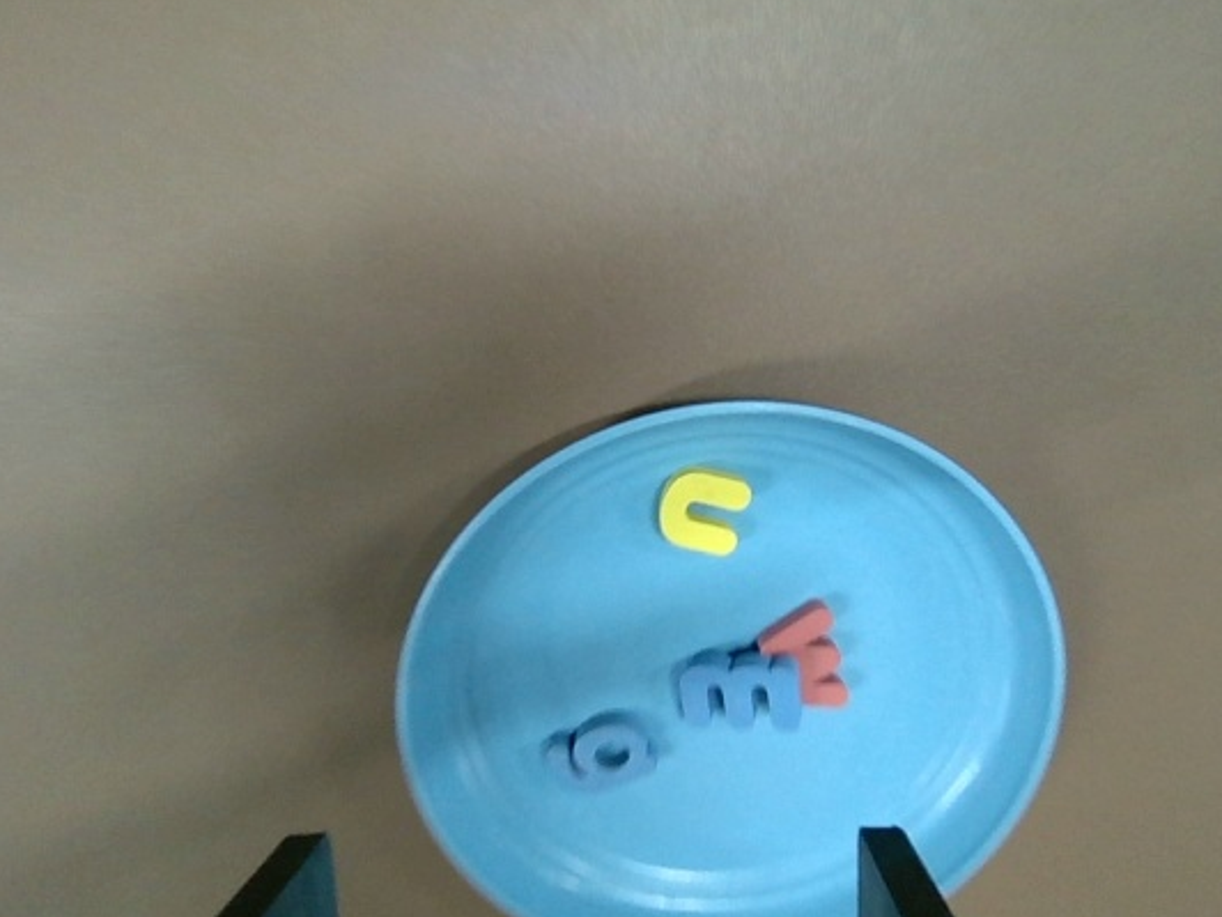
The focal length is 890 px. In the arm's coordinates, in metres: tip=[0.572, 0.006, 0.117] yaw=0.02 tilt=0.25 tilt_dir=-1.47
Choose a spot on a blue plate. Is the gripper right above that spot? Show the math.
Blue plate: pixel (563, 617)
Where the gripper would land: (608, 583)
Offset right in the image ≈ -0.014 m
Offset up in the image ≈ -0.011 m
Image right, in the arm's axes = (cos(yaw), sin(yaw)) = (cos(0.02), sin(0.02)) = (1.000, 0.020)
Image up, in the arm's axes = (-sin(yaw), cos(yaw)) = (-0.020, 1.000)
Move = offset right × image right + offset up × image up = -0.014 × (1.000, 0.020) + (-0.011) × (-0.020, 1.000) = (-0.014, -0.011) m
Goal = tip + move = (0.572, 0.006) + (-0.014, -0.011) = (0.558, -0.005) m
Length of the move = √((-0.014)² + (-0.011)²) = 0.018 m
Lined up (within 0.02 m)? 0.018 < 0.02, so yes
